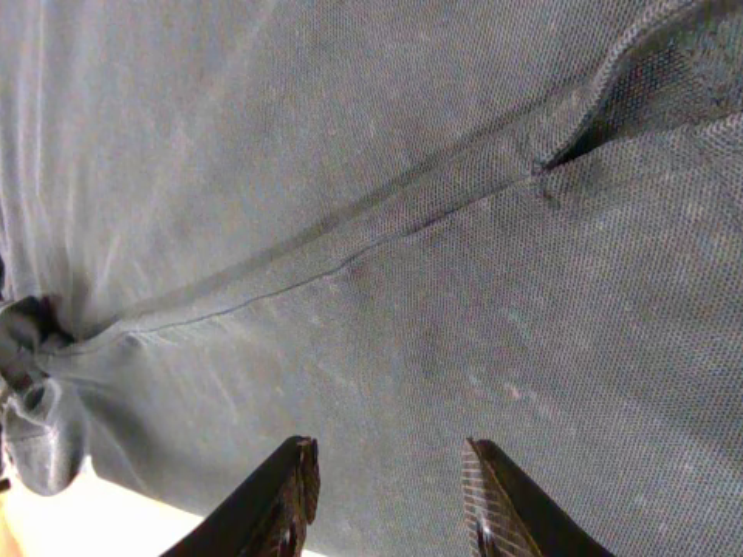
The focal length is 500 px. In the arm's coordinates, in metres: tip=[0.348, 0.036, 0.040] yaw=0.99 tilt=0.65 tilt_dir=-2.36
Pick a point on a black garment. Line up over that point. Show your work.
Black garment: at (397, 226)
Spot straight below the gripper: (506, 360)
Error right in the image ≈ -0.037 m
Error up in the image ≈ 0.032 m
Image right, in the arm's axes = (cos(yaw), sin(yaw)) = (cos(0.99), sin(0.99)) = (0.549, 0.836)
Image up, in the arm's axes = (-sin(yaw), cos(yaw)) = (-0.836, 0.549)
Move = error right * image right + error up * image up = -0.037 * (0.549, 0.836) + 0.032 * (-0.836, 0.549) = (-0.047, -0.013) m
Goal = tip + move = (0.348, 0.036) + (-0.047, -0.013) = (0.301, 0.023) m
Distance to move = sqrt((-0.047)^2 + (-0.013)^2) = 0.049 m
Lined up before the move (within 0.02 m)? 0.049 >= 0.02, so no
